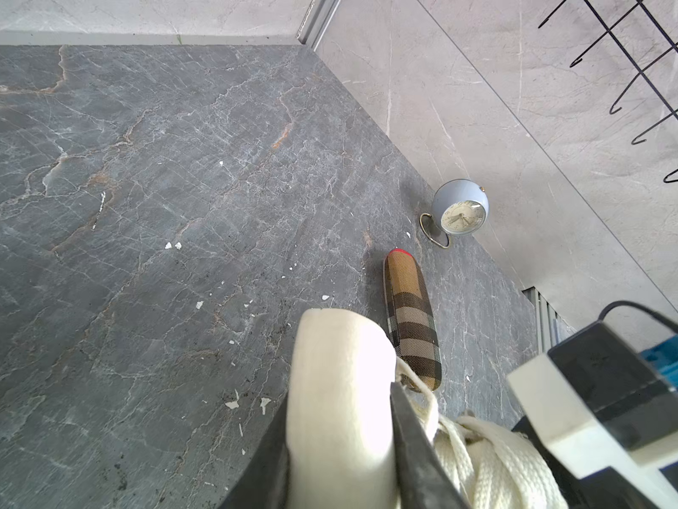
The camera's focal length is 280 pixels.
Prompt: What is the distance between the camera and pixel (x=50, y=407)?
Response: Looks like 16.6 centimeters.

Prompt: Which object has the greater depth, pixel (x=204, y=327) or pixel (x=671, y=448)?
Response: The farther one is pixel (x=204, y=327).

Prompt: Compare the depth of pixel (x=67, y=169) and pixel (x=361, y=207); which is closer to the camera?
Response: Pixel (x=67, y=169), it seems.

